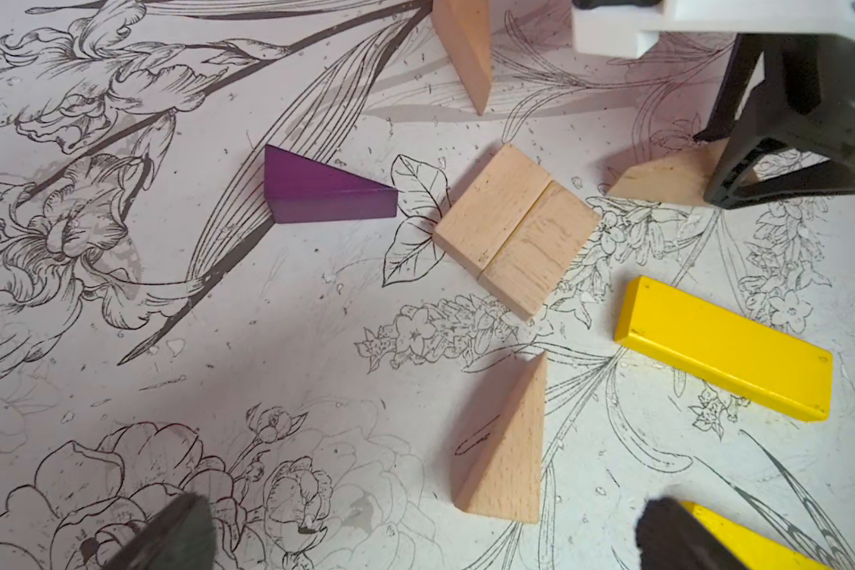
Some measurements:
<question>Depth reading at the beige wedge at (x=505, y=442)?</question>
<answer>19.9 cm or so.</answer>
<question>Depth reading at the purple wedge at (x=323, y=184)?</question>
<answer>23.2 cm or so.</answer>
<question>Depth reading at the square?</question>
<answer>24.7 cm or so.</answer>
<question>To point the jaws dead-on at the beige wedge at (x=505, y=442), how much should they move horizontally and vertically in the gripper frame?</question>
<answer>The gripper should go 2.8 cm right and 6.9 cm down.</answer>
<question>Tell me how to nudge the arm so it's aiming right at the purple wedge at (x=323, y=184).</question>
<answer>Approximately 4.7 cm left and 0.0 cm up.</answer>
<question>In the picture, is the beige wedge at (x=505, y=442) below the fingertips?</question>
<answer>No.</answer>
